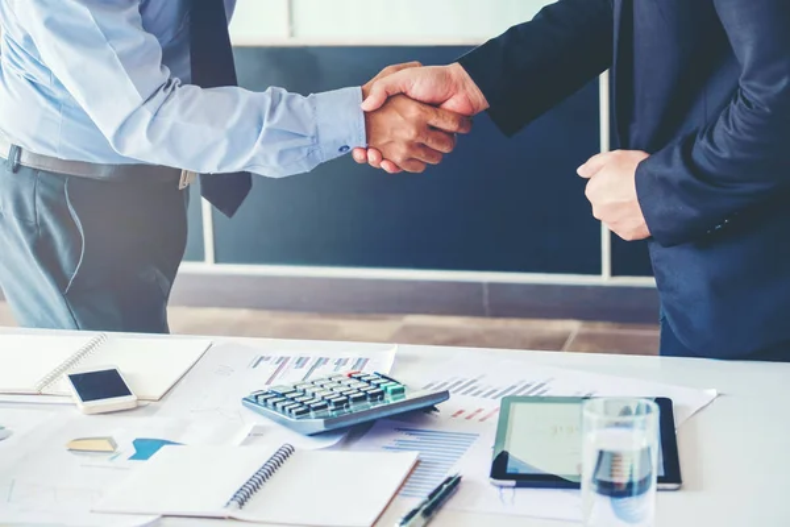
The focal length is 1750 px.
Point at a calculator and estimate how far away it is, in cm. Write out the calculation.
Pixel: (339, 401)
Edges: (246, 406), (449, 393)
Span in the image = √((449 − 246)² + (406 − 393)²) = 203 px
True span ≈ 21.0 cm
Depth = focal length × true span / span in the image = 1750 × 21.0 / 203 = 181.0 cm
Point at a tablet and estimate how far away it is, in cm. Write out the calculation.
Pixel: (560, 443)
Edges: (497, 442), (677, 448)
Span in the image = √((677 − 497)² + (448 − 442)²) = 180 px
True span ≈ 17.8 cm
Depth = focal length × true span / span in the image = 1750 × 17.8 / 180 = 173.1 cm
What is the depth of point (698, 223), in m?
1.93
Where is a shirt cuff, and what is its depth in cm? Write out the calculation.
Pixel: (339, 121)
Edges: (336, 157), (342, 88)
Span in the image = √((342 − 336)² + (157 − 88)²) = 69 px
True span ≈ 9.6 cm
Depth = focal length × true span / span in the image = 1750 × 9.6 / 69 = 243.5 cm
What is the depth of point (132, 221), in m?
2.50
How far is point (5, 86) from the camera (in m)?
2.44
